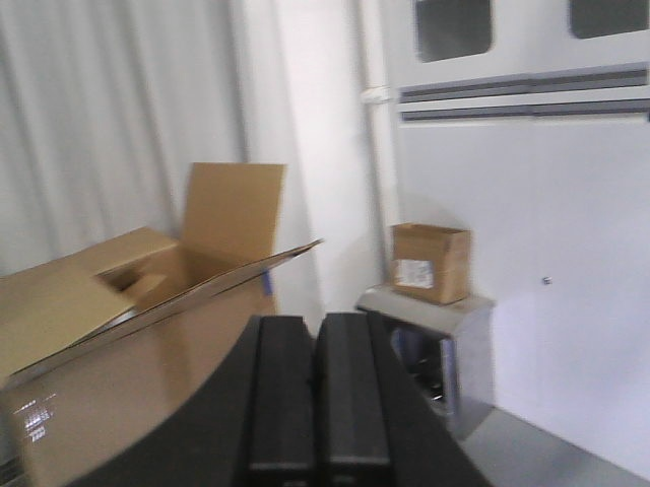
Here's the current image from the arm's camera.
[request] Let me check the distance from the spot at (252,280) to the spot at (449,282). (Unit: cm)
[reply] 61.8 cm or so.
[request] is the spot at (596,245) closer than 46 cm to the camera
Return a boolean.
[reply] false
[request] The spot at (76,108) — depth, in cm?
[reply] It's about 134.6 cm away.
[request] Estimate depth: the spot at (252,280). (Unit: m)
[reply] 1.011 m, roughly.
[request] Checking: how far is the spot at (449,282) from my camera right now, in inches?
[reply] Maybe 54.2 in.
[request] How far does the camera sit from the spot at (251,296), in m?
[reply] Maybe 1.013 m.
